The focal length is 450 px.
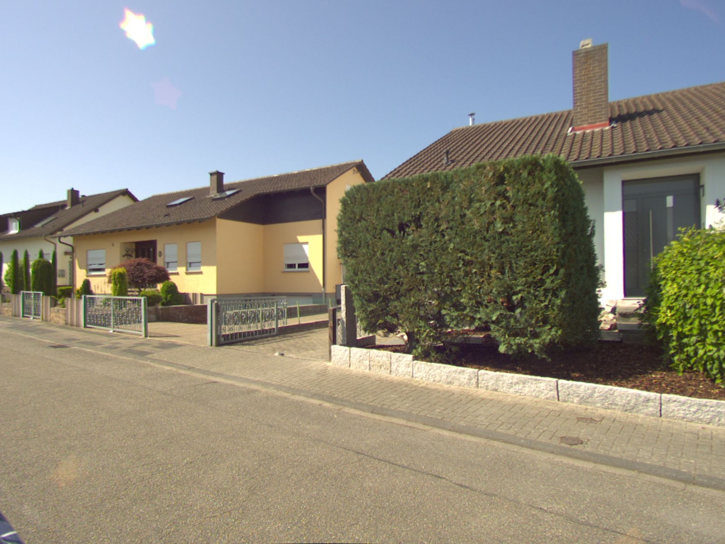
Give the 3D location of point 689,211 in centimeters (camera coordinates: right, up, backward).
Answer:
(659, 120, -966)

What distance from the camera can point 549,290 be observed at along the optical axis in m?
5.71

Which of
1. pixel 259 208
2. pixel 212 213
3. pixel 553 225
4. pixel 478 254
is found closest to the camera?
pixel 553 225

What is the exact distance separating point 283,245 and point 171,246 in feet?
17.1

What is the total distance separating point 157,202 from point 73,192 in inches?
628

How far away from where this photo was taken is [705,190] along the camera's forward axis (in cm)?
921

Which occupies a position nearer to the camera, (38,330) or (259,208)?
(38,330)

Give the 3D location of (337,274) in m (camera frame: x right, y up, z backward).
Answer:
(-1.19, -0.09, -20.82)

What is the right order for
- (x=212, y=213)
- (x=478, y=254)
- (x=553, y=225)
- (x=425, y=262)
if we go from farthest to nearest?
(x=212, y=213)
(x=425, y=262)
(x=478, y=254)
(x=553, y=225)

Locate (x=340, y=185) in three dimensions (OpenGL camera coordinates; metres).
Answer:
(-1.09, 3.93, -21.19)

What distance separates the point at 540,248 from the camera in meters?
5.74

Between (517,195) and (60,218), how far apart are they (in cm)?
3884

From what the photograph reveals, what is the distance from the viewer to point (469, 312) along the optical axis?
6.32 meters

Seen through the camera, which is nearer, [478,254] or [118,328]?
[478,254]

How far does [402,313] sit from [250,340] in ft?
17.1

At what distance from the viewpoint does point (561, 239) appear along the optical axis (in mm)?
5581

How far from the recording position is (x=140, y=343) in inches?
418

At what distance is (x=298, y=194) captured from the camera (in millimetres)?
20846

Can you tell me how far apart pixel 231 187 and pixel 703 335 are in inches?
913

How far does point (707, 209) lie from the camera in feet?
30.6

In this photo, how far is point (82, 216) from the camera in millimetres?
33077

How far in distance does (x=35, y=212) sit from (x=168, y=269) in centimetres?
2387

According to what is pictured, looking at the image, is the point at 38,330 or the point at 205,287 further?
the point at 205,287
